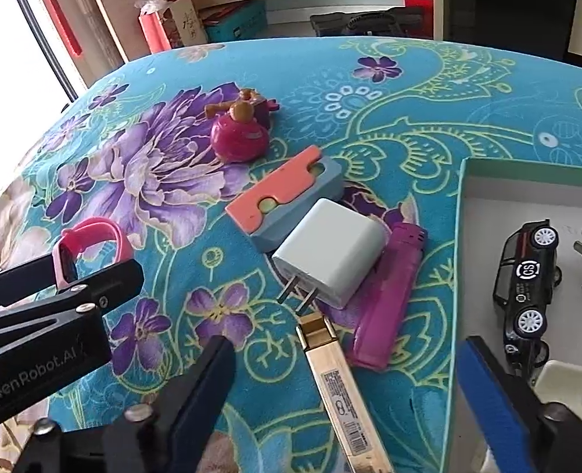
the spot at pixel (482,400) distance from viewpoint (centimeters): 8.1
the spot at pixel (143,48) camera depth (centimeters): 129.6
larger camera distance the spot at pixel (117,0) or the spot at pixel (225,232): spot at pixel (117,0)
the spot at pixel (563,35) camera distance (centimeters): 75.9
the spot at pixel (545,270) camera distance (centimeters): 12.0
